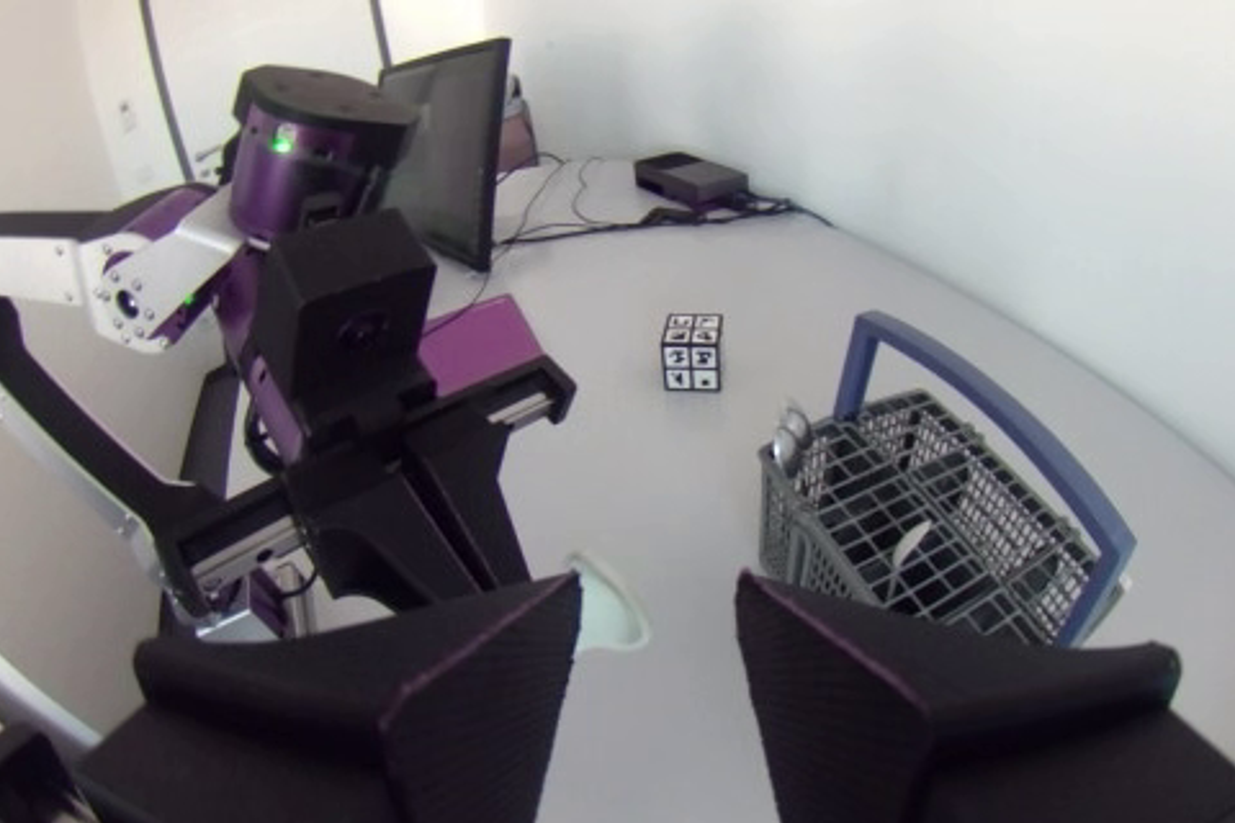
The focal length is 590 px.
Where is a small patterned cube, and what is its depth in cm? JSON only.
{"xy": [695, 351], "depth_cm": 59.1}
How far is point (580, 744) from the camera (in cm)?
35.5
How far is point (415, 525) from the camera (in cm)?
15.1
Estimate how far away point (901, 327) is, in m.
0.310
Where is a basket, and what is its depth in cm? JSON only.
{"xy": [999, 525], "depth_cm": 31.2}
